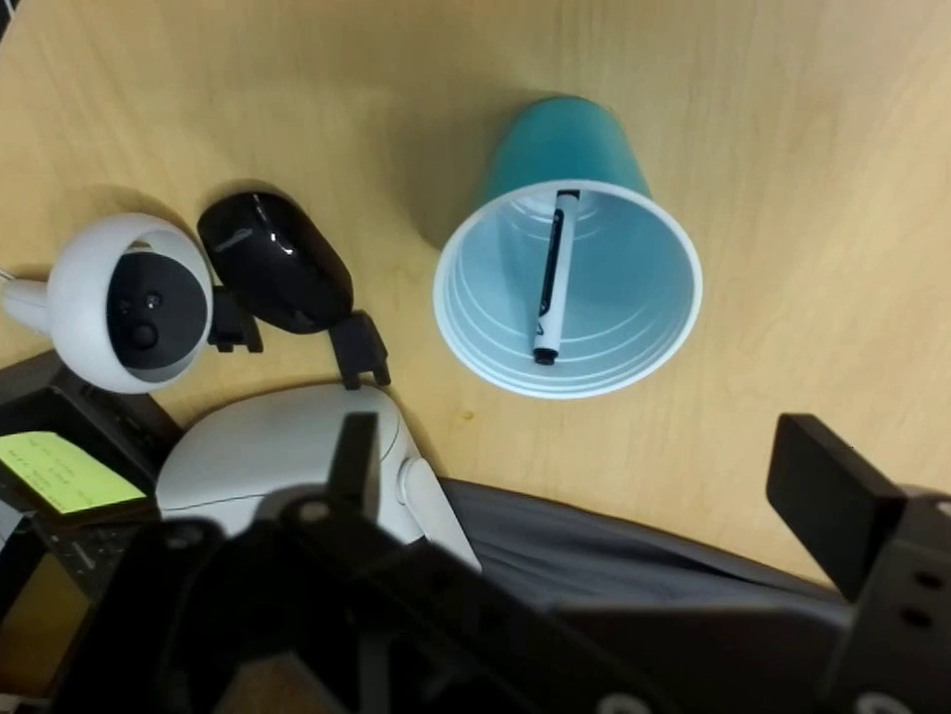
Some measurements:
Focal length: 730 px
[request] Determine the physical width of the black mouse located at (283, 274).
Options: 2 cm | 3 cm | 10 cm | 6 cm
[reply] 6 cm
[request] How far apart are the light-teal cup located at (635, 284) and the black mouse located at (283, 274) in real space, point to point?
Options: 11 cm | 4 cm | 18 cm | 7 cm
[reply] 18 cm
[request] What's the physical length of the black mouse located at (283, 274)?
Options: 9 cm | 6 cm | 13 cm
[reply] 9 cm
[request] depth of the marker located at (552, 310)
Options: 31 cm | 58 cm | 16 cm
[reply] 31 cm
